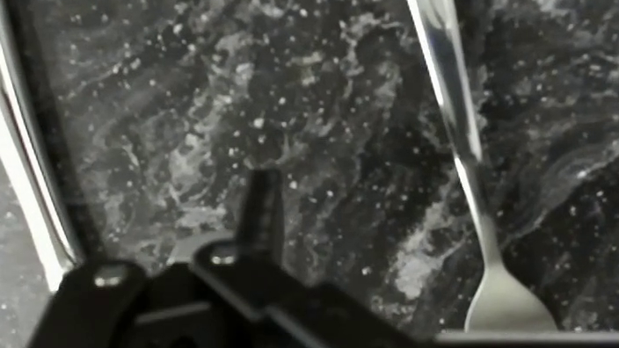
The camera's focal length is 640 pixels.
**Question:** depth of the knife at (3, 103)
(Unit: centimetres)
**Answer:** Roughly 18.3 centimetres from the viewpoint.

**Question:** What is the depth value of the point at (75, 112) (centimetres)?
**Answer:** Depth: 18.6 centimetres.

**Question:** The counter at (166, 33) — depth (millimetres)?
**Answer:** 178 millimetres from the camera.

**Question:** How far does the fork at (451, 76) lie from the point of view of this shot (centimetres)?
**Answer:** Looks like 16.7 centimetres.

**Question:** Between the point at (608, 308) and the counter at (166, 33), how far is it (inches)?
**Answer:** Approximately 5.7 inches.

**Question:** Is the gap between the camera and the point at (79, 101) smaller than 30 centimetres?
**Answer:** yes

